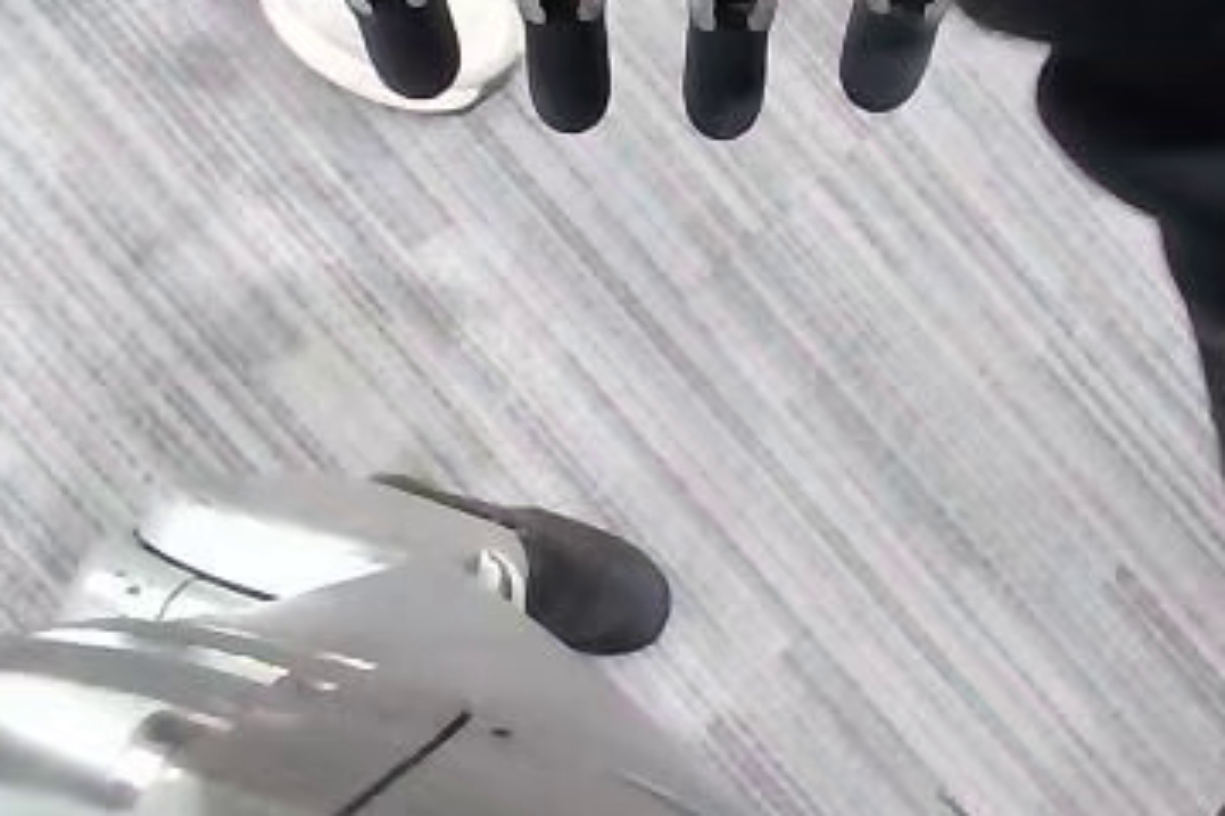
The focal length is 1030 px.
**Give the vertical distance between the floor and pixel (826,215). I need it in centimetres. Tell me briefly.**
It's 0.0 cm up.

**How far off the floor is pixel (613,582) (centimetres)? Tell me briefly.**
It's 1.9 cm up.

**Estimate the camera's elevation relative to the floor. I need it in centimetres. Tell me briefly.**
It's 58.6 cm up.

